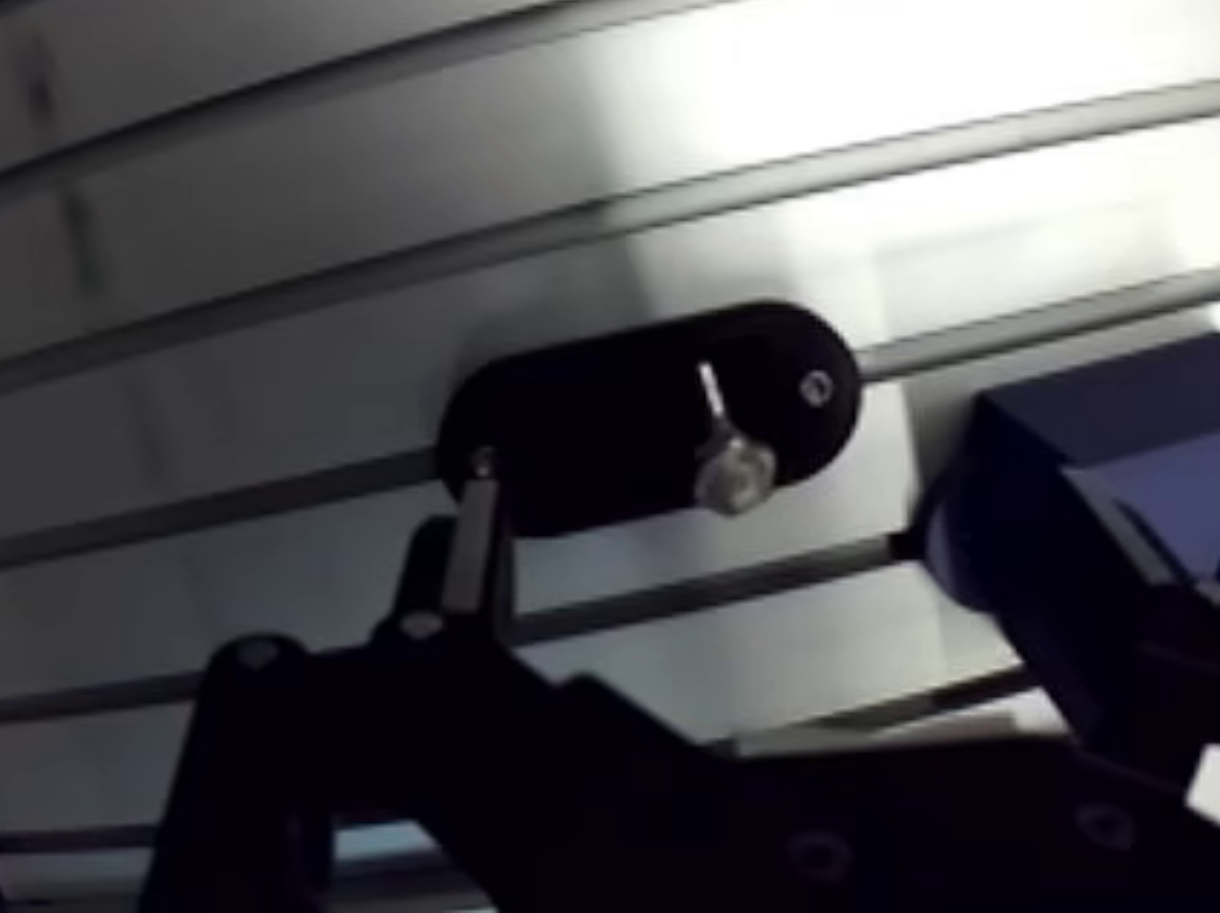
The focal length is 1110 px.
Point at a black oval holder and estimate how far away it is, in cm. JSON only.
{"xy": [581, 443], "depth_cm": 26.1}
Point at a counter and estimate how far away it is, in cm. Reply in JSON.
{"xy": [236, 208], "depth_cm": 26.3}
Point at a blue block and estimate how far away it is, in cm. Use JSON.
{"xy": [1169, 480], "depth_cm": 20.2}
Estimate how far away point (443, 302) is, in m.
0.267
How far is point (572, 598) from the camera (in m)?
0.283
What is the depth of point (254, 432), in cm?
27.6
